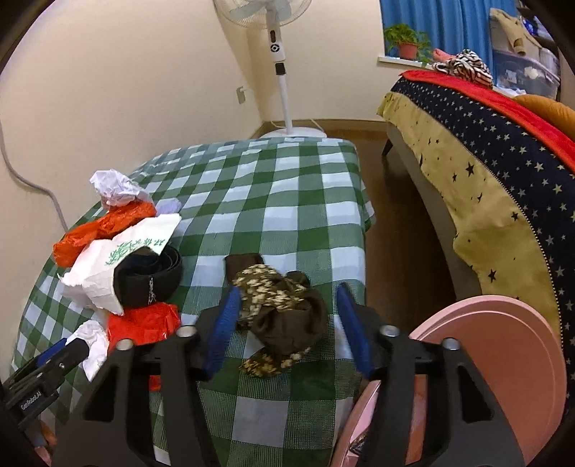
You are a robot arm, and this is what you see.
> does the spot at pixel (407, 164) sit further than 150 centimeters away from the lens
no
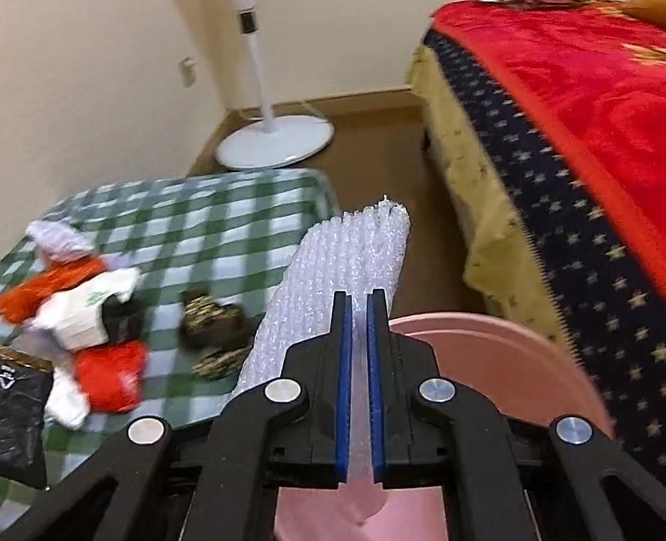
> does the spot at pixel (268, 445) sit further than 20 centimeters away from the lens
no
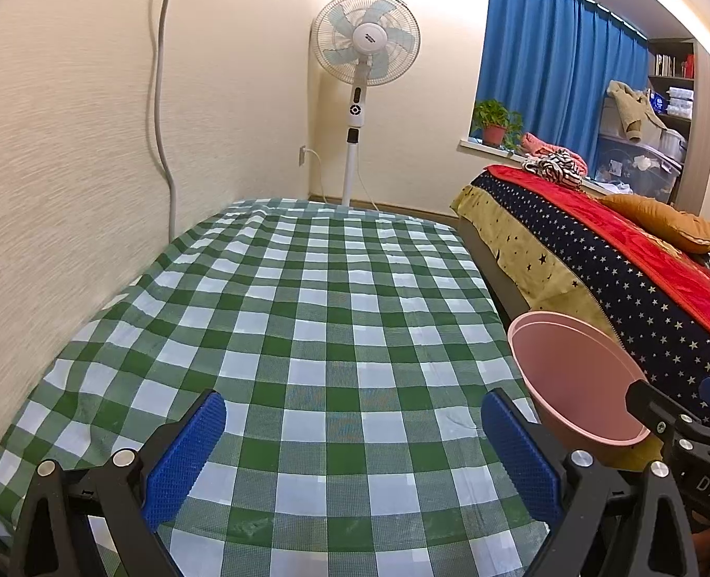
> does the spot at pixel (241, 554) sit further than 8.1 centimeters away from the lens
yes
